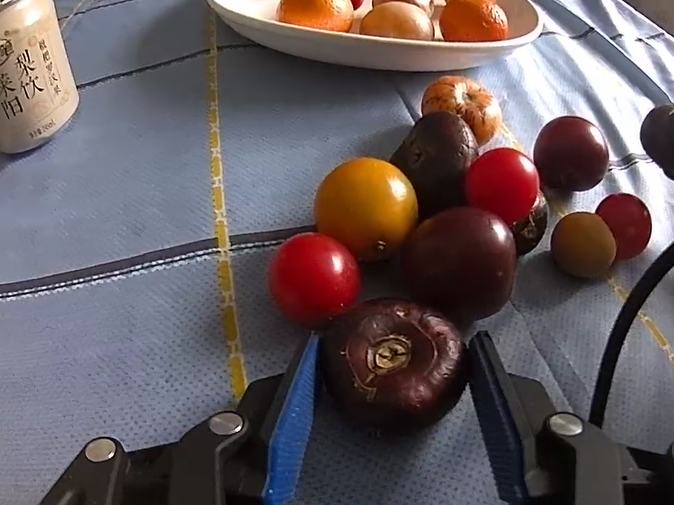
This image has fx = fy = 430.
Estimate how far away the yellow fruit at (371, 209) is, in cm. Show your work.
Real size ≈ 3.6 cm
Edges: (325, 177), (408, 234)
Size in the image = √((408 - 325)² + (234 - 177)²) = 101 px
Distance = focal length · real size / size in the image = 430 · 3.6 / 101 = 15.3 cm
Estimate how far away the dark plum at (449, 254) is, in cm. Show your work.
Real size ≈ 3.8 cm
Edges: (411, 233), (512, 289)
Size in the image = √((512 - 411)² + (289 - 233)²) = 115 px
Distance = focal length · real size / size in the image = 430 · 3.8 / 115 = 14.2 cm
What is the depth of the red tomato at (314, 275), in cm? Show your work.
Real size ≈ 2.9 cm
Edges: (276, 306), (348, 250)
Size in the image = √((348 - 276)² + (306 - 250)²) = 91 px
Distance = focal length · real size / size in the image = 430 · 2.9 / 91 = 13.7 cm
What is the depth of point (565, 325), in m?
0.155
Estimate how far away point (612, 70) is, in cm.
32.6
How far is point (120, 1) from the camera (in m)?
0.313
